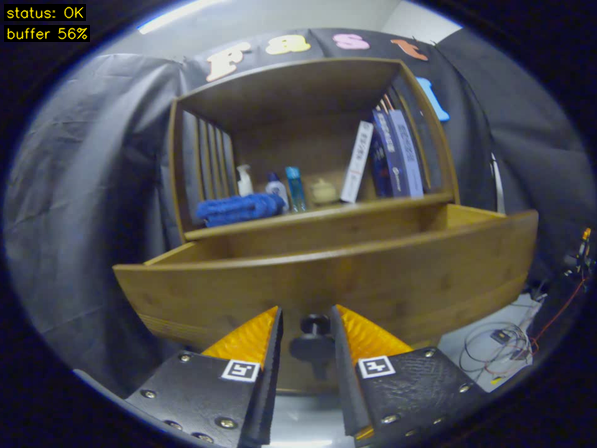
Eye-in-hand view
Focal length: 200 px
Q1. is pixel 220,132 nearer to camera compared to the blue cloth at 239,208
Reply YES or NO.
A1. NO

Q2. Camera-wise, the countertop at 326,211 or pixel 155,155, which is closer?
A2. the countertop at 326,211

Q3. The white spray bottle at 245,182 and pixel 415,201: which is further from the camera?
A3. the white spray bottle at 245,182

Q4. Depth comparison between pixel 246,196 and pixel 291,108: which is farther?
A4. pixel 291,108

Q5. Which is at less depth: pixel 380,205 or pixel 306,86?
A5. pixel 380,205

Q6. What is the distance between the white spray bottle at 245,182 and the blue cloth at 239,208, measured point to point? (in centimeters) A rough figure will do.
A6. about 25 centimeters

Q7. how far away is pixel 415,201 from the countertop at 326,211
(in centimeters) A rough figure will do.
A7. about 16 centimeters

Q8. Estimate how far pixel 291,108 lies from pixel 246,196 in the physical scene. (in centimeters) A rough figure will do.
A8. about 40 centimeters

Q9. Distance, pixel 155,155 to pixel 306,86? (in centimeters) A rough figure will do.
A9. about 67 centimeters

